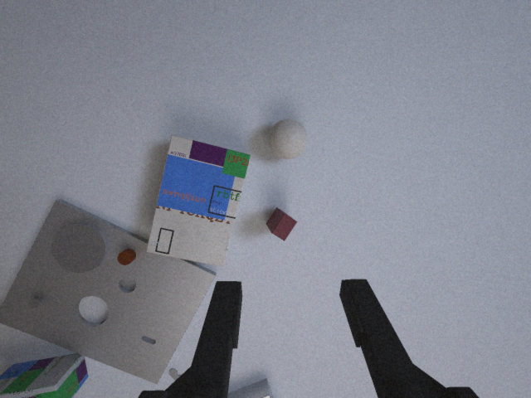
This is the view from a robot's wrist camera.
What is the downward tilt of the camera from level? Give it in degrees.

82

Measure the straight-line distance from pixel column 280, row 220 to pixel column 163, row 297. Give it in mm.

162

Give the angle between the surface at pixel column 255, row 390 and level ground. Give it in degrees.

90

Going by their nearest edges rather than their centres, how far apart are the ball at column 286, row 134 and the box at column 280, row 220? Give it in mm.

55

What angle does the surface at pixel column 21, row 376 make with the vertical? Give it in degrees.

0

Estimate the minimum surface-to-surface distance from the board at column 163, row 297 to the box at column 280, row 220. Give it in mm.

82

